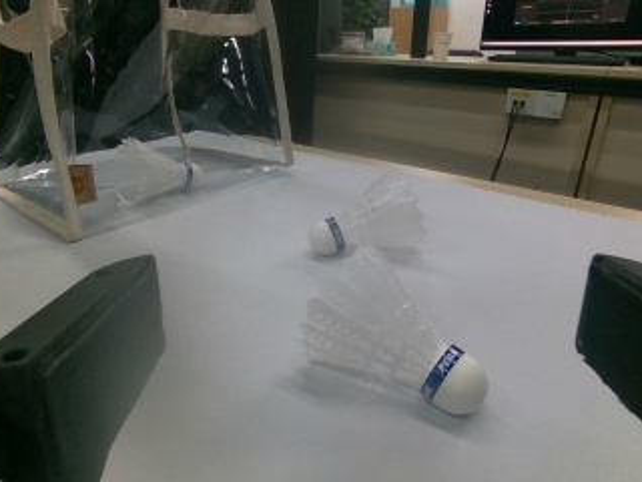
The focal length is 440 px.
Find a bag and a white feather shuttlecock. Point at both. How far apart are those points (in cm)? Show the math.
Bag: at (137, 121), depth ≈ 38.1 cm
White feather shuttlecock: at (149, 175), depth ≈ 39.9 cm
Difference across the image ≈ 4.5 cm
Depth difference = 39.9 - 38.1 = 1.8 cm
Distance = √(difference across the image² + depth difference²) = √(4.5² + 1.8²) = 4.8 cm
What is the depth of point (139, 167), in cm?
39.0
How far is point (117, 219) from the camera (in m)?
0.369
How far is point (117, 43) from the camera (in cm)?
35.1
